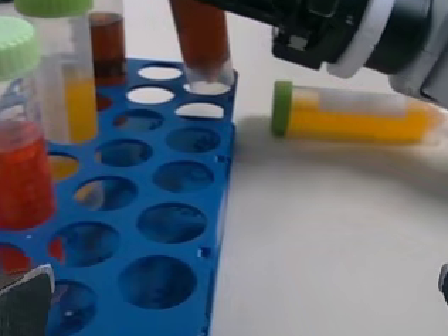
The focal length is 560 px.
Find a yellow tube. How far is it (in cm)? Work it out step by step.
Pixel: (359, 115)
Edge pixels: (273, 108), (437, 127)
Size in pixels = √((437 − 273)² + (127 − 108)²) = 165 px
Physical size ≈ 10.9 cm
Distance from the camera = focal length × physical size / size in pixels = 560 × 10.9 / 165 = 37.0 cm
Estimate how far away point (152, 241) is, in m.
0.21
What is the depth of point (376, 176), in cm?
33.6
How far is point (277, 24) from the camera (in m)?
0.28
